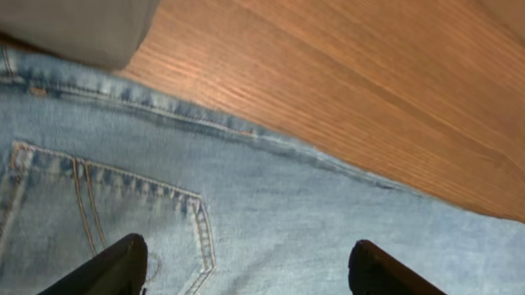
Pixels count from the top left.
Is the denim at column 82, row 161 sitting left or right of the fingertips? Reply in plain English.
The denim at column 82, row 161 is positioned to the gripper's left.
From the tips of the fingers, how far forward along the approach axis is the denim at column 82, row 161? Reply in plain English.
The remaining forward travel before the fingers are even with the denim at column 82, row 161 is 9.4 cm.
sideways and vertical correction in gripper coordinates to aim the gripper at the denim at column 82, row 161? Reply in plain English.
The alignment correction needed for the denim at column 82, row 161 in the tool frame is 10.0 cm left and 2.4 cm down.
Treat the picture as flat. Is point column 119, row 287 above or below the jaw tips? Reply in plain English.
Point column 119, row 287 appears below the jaw tips in the picture.
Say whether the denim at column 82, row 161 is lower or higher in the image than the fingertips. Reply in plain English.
The denim at column 82, row 161 is higher in the image.
